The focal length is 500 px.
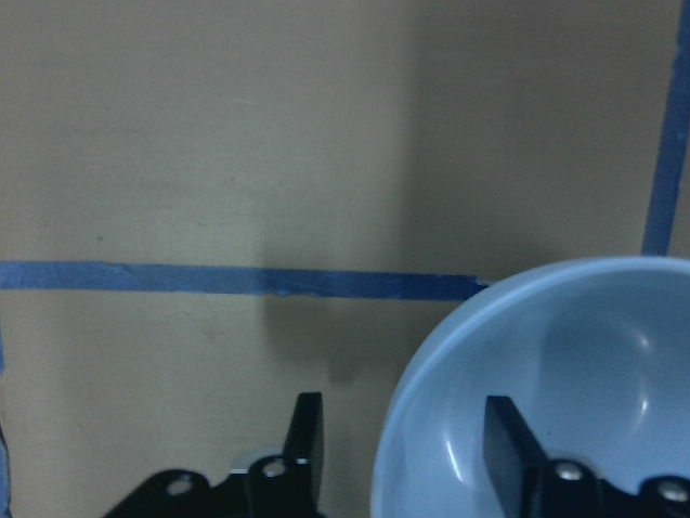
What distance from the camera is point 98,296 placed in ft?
0.595

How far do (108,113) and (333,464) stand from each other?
15.3 centimetres

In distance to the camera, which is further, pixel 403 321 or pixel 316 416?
pixel 403 321

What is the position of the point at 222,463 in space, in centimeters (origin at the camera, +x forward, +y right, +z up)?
(19.6, -4.8, -8.0)

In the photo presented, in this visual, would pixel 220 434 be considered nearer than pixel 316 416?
No

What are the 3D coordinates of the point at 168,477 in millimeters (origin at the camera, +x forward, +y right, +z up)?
(110, -39, -48)

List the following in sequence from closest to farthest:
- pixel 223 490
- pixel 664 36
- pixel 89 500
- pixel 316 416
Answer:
pixel 223 490 < pixel 316 416 < pixel 664 36 < pixel 89 500

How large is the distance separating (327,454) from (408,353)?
52 mm

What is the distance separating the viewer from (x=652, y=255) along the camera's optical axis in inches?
7.33

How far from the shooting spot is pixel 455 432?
0.612 feet

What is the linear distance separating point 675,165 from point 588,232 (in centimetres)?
4.0

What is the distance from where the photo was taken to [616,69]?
0.171 m

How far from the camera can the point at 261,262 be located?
18.1 cm

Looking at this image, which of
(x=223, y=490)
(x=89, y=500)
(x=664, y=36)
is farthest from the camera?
(x=89, y=500)

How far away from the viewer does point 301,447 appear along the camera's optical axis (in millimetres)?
125

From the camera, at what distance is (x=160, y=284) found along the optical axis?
0.182 m

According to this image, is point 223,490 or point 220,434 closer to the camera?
point 223,490

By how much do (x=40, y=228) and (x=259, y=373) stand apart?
92mm

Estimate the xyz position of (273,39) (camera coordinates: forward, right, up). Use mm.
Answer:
(166, -23, 72)

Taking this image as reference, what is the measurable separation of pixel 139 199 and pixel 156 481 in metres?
0.101

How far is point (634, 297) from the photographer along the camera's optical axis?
17.4 centimetres

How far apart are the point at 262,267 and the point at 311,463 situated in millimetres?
81

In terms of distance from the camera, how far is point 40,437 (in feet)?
0.623
